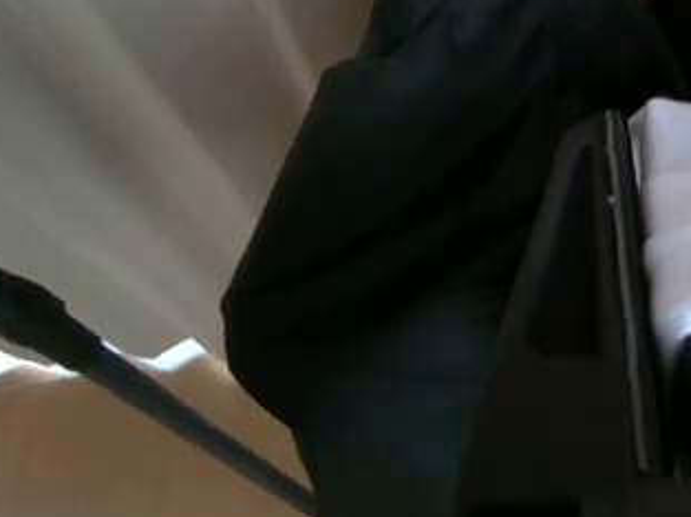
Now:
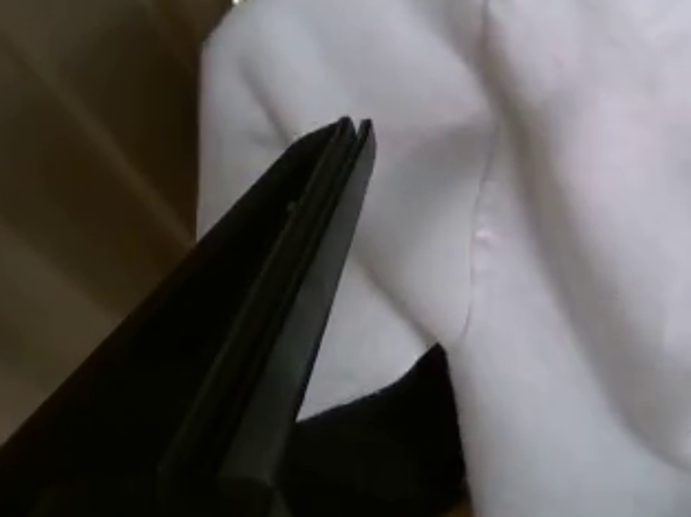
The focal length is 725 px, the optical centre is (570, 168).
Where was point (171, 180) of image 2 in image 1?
[329, 52]
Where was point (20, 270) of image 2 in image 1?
[165, 117]
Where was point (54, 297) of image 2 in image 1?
[193, 152]
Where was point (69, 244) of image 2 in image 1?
[216, 99]
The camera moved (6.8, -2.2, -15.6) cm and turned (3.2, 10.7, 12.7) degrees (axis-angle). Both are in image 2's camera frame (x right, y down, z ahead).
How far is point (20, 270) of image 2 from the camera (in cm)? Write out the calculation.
Same point in image 1: (165, 117)
Lens distortion: small
With the camera's turn undone = (165, 117) rotated by (-3.2, -10.7, -12.7) degrees = (-32, 272)
Parallax in x = -32 - 20 = -52 px
Pixels from centre = -32 - 570 = -602 px
Depth = (focal length * move right - pixels from centre * move ahead) / parallax = (725 * 6.8 - (-602) * (-15.6)) / (-52) = (4930 - 9391.2) / (-52) = -4461.2 / (-52) = 85.8 cm
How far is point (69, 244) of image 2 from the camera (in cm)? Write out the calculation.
Same point in image 1: (216, 99)
Lens distortion: small
With the camera's turn undone = (216, 99) rotated by (-3.2, -10.7, -12.7) degrees = (28, 239)
Parallax in x = 28 - 69 = -41 px
Pixels from centre = 28 - 570 = -542 px
Depth = (focal length * move right - pixels from centre * move ahead) / parallax = (725 * 6.8 - (-542) * (-15.6)) / (-41) = (4930 - 8455.2) / (-41) = -3525.2 / (-41) = 86.0 cm
